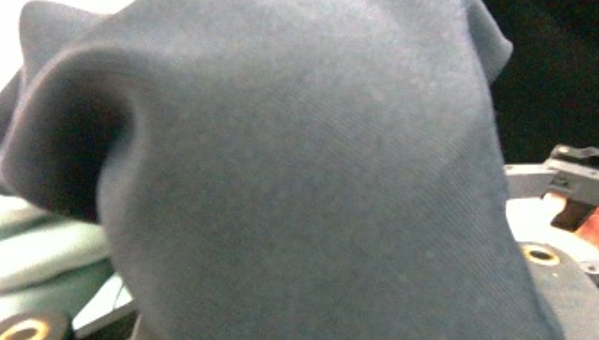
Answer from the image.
Prompt: Say the depth of the spot at 236,29. Tell me briefly.
Response: 6.5 cm from the camera.

Prompt: How far is the spot at 315,67 from where the picture was taken? Answer in a sentence.
Response: The spot at 315,67 sits about 6.1 cm away.

Prompt: Give me the range from the camera to the spot at 371,263. Tell me briefly.
Response: Somewhere near 5.6 cm.

Prompt: The spot at 583,163 and the spot at 22,331: which is further from the camera? Answer in a sentence.
Response: The spot at 583,163 is further away.

